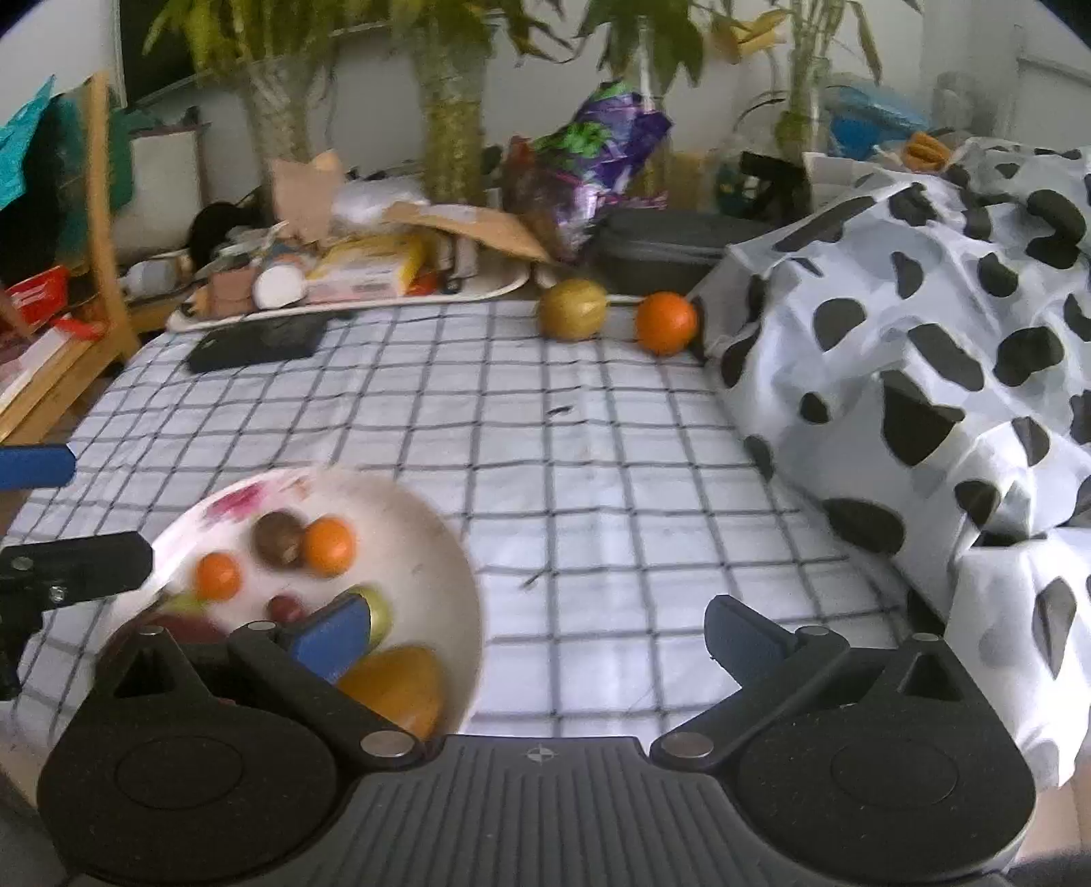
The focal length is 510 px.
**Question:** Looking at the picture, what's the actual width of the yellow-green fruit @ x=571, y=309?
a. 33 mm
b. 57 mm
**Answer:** b

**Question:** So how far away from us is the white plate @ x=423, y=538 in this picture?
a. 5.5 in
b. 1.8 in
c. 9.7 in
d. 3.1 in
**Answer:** c

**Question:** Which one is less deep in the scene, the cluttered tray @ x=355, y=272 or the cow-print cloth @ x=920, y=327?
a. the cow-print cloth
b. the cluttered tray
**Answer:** a

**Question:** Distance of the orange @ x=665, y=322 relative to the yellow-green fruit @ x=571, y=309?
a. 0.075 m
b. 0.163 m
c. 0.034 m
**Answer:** a

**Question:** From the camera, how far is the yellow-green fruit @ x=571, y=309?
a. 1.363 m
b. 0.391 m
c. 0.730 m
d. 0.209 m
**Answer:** b

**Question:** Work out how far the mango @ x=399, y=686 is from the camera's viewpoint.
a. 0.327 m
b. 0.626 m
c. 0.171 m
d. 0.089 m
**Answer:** c

